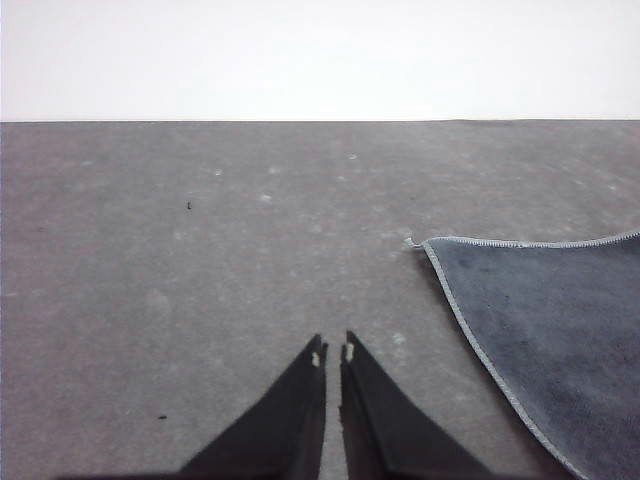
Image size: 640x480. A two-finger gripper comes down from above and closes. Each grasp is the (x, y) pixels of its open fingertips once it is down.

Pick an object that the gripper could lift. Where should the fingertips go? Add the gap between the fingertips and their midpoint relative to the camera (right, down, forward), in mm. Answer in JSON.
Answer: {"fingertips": [[407, 252], [443, 258]], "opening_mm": 31, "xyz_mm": [81, 15, 399]}

